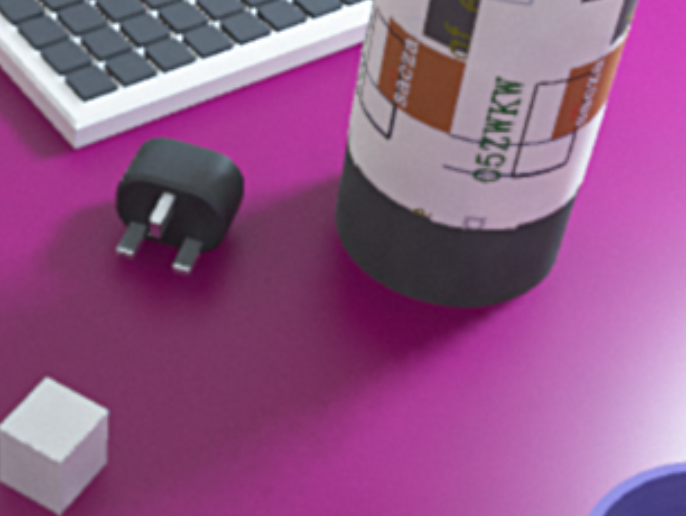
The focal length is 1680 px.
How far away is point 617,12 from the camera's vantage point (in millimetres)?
554

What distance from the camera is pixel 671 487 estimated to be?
43.8cm

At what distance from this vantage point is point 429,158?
1.919ft

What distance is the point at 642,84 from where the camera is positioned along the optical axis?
0.74 meters

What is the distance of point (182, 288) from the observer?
618 mm

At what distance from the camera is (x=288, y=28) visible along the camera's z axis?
28.12 inches

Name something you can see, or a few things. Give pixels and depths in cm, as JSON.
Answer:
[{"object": "plug", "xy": [178, 198], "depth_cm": 61.3}, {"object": "block", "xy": [52, 445], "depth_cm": 52.2}]

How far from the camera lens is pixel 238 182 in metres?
0.63

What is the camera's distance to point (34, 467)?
0.53m
